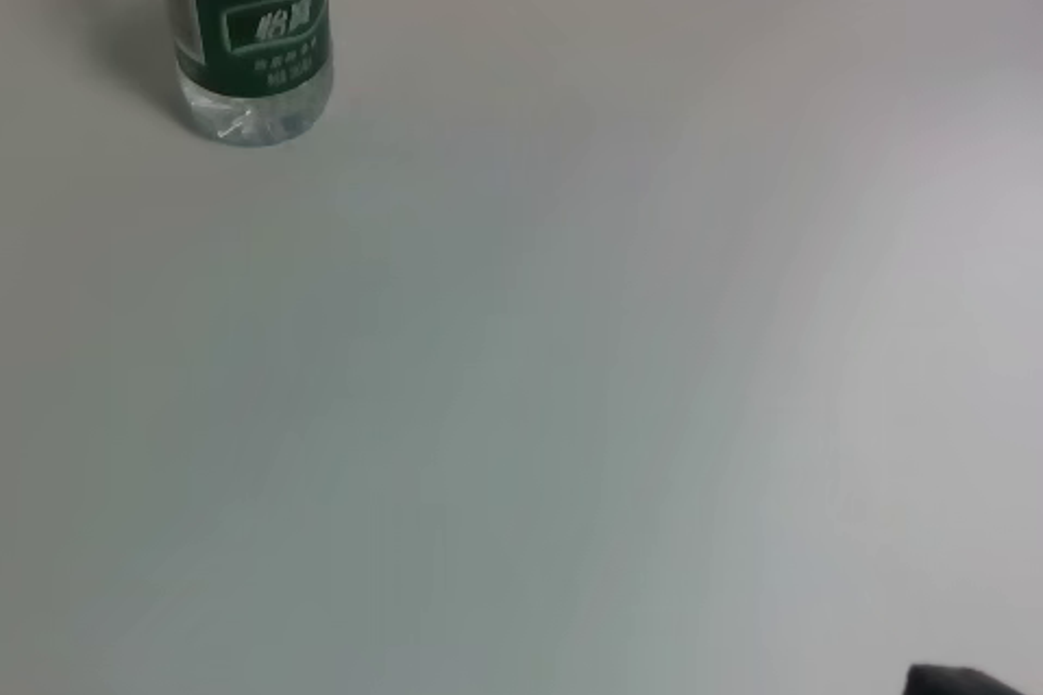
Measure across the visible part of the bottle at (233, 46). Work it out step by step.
True size ≈ 5.8 cm
Edges: (173, 46), (332, 46)
Size in the image = 332 - 173 = 159 px
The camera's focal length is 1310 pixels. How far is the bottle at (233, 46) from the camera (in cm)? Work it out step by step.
Depth = focal length * true size / size in the image = 1310 * 5.8 / 159 = 47.8 cm
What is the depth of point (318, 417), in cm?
41.6
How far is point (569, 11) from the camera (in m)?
0.534
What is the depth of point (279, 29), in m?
0.459
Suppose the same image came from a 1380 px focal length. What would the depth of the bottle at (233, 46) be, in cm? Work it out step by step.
Depth = focal length * true size / size in the image = 1380 * 5.8 / 159 = 50.3 cm
